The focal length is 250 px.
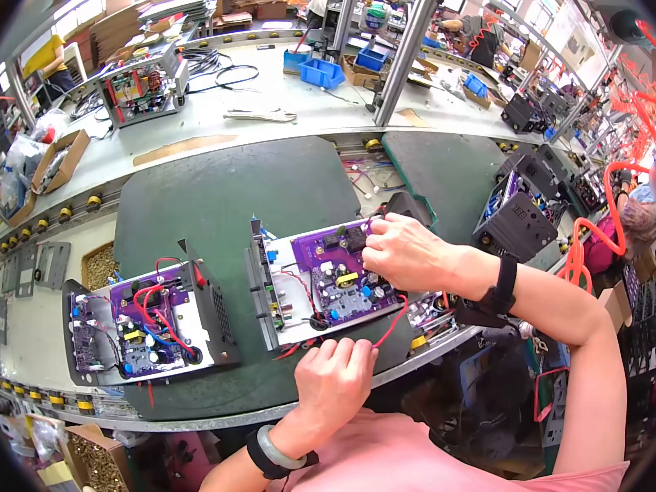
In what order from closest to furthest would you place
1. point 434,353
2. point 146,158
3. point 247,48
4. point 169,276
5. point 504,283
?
point 504,283
point 169,276
point 434,353
point 146,158
point 247,48

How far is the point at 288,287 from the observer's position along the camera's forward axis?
0.343 meters

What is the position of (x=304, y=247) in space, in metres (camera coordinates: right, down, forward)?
(-0.032, 0.002, 0.348)

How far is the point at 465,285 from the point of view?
238 millimetres

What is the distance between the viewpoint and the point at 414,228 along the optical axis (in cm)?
27.6

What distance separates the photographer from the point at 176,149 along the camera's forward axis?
565mm

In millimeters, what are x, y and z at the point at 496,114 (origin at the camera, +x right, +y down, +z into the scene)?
(972, -751, 1055)

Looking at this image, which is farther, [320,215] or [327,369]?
[320,215]

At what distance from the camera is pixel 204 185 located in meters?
0.521

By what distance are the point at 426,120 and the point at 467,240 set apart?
1.665 feet

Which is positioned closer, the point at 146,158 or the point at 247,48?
the point at 146,158

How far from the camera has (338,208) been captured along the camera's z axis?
1.807ft

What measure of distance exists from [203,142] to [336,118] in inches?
15.84

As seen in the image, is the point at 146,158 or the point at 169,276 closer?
the point at 169,276

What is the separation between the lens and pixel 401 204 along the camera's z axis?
1.162 ft

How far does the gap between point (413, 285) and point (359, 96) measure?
0.780m

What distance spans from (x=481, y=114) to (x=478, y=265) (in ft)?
3.968

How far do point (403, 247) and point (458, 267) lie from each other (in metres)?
0.066

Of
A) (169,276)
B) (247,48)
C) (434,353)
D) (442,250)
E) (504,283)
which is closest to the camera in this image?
(504,283)

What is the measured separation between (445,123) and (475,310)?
83.0 centimetres

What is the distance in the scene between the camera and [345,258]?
345mm

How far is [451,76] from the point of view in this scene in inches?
40.57

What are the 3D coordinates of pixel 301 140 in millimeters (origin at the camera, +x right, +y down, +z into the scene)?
(-72, -283, 632)
